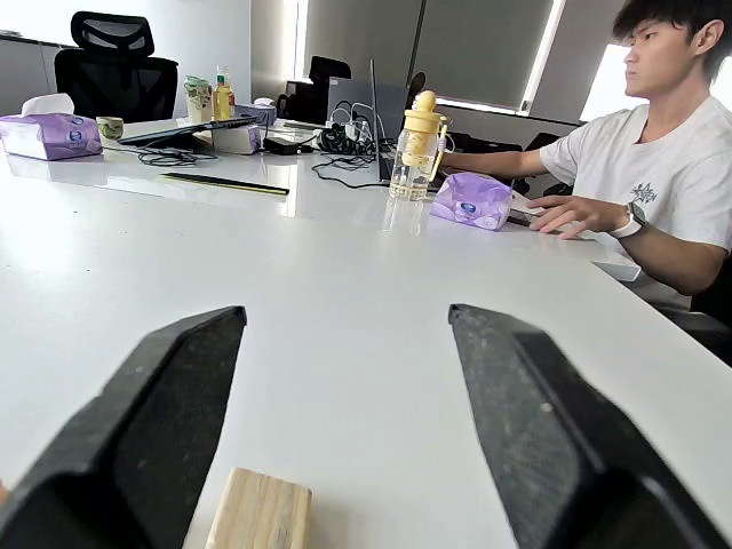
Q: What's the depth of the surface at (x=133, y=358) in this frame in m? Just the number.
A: 0.066
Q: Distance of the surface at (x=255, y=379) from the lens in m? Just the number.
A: 0.210
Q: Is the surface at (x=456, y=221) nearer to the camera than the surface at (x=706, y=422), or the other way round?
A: surface at (x=706, y=422)
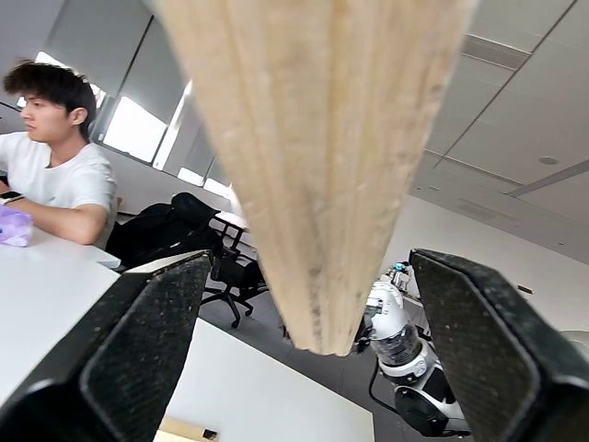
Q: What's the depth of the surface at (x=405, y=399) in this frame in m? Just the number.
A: 0.361
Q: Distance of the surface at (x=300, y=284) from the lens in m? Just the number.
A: 0.100
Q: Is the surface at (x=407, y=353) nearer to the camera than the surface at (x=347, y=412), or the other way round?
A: surface at (x=407, y=353)
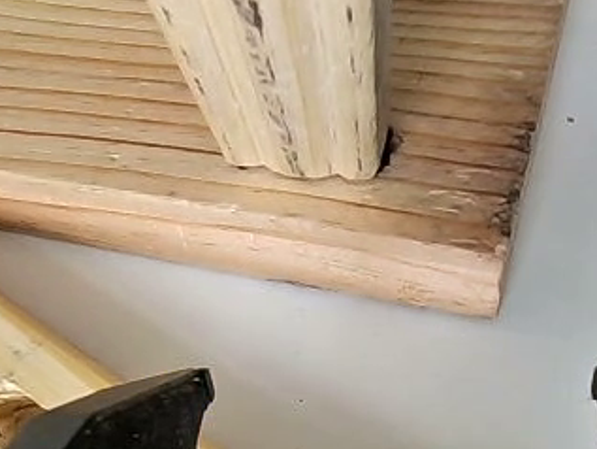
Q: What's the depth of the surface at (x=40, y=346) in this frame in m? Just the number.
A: 0.135
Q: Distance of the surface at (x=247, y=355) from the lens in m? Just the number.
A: 0.145
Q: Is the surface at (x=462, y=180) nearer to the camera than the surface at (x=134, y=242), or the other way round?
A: surface at (x=462, y=180)
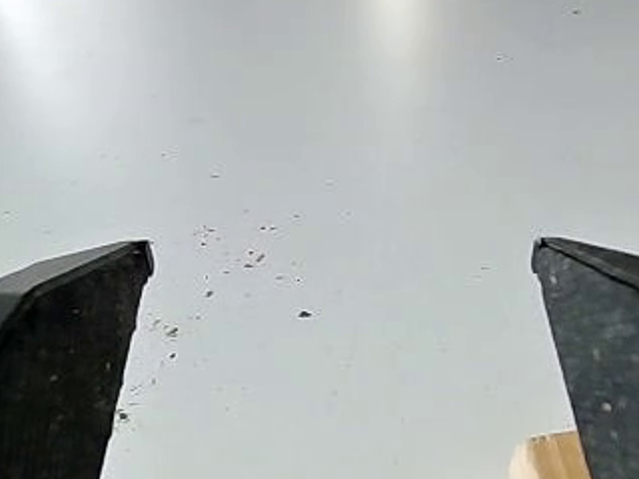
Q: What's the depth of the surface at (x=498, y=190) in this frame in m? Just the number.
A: 0.254
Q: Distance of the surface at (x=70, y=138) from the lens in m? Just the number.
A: 0.317
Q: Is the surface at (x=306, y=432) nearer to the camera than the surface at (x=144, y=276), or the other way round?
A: surface at (x=144, y=276)
